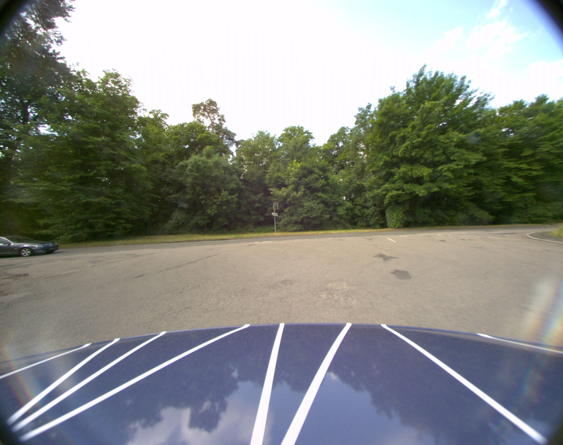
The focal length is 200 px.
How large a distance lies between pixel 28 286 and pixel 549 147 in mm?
43831

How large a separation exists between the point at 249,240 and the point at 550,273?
1646cm

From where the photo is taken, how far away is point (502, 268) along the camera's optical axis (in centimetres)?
600

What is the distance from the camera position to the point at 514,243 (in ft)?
37.3

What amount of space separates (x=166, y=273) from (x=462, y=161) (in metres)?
28.2

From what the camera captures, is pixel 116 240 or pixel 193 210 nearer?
pixel 116 240

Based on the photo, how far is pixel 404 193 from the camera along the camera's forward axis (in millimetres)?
24752

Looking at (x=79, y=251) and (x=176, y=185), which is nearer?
(x=79, y=251)

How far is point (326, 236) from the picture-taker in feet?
64.3

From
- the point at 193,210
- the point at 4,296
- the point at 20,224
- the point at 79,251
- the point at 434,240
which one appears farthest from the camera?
the point at 193,210

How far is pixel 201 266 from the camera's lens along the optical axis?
813 cm

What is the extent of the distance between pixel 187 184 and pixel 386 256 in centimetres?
2532

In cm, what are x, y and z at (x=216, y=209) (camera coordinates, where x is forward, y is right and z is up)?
(2647, -884, 204)

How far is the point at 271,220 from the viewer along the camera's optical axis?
3891 cm

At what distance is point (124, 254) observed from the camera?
41.7 ft

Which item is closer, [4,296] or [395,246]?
[4,296]

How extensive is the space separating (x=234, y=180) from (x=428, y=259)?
24297mm

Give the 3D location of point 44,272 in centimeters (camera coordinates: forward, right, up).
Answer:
(891, -1073, -216)

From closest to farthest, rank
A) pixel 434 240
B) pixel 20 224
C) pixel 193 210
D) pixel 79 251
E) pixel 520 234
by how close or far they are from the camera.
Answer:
pixel 434 240
pixel 79 251
pixel 520 234
pixel 20 224
pixel 193 210

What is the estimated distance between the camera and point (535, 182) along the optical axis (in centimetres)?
2652

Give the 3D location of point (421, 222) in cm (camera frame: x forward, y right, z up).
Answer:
(2769, 1947, 28)

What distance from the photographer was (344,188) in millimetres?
32720

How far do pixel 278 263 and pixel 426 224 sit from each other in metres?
30.2
